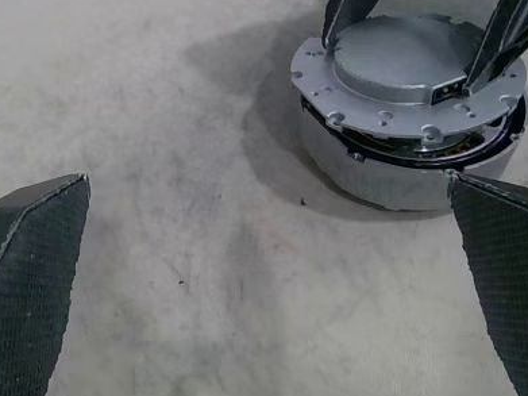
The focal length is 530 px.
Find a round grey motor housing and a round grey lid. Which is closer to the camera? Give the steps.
Round grey motor housing: pixel (378, 131), depth ≈ 18.7 cm
Round grey lid: pixel (390, 58), depth ≈ 20.8 cm
Compare the depths: 18.7 < 20.8
Closer to the camera: round grey motor housing
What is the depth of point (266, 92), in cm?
26.5
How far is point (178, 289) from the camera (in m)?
0.19
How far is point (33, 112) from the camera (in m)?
0.27
